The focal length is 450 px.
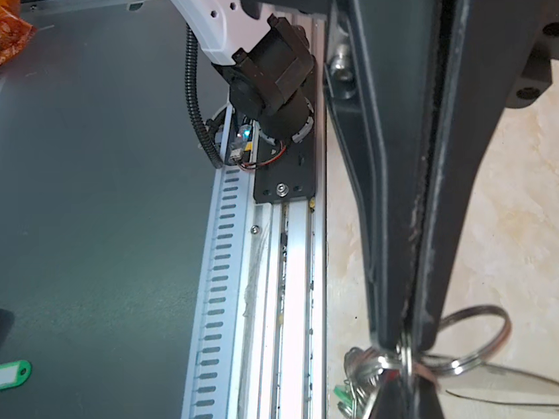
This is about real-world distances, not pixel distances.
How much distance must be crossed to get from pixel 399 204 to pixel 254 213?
455 mm

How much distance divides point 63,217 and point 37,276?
65mm

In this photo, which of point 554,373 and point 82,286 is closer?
point 554,373

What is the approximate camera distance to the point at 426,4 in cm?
7.8

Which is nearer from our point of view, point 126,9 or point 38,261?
point 38,261

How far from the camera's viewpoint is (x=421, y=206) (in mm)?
84

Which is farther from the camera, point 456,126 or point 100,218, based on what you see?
point 100,218

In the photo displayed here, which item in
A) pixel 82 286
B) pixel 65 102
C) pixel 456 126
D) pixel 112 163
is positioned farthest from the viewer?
pixel 65 102

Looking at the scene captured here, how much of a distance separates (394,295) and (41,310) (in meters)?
0.56

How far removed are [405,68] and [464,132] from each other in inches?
0.64

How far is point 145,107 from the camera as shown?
0.65 metres

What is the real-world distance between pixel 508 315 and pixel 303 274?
210 millimetres

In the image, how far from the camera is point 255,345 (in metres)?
0.48

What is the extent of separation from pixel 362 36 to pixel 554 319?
0.41 meters

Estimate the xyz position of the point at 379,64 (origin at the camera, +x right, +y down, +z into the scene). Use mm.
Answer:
(19, -26, 81)

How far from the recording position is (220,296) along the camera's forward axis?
1.677 feet

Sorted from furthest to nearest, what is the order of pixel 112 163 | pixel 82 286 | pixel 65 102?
pixel 65 102 → pixel 112 163 → pixel 82 286

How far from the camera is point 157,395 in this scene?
0.49 meters

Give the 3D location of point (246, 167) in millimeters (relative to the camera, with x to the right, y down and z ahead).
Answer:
(-32, -49, 556)

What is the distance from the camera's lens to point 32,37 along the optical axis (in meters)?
0.79

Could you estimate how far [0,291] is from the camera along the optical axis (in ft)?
1.98

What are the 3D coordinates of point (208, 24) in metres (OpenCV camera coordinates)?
(-0.058, -0.152, 0.403)

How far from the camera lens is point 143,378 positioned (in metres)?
0.51
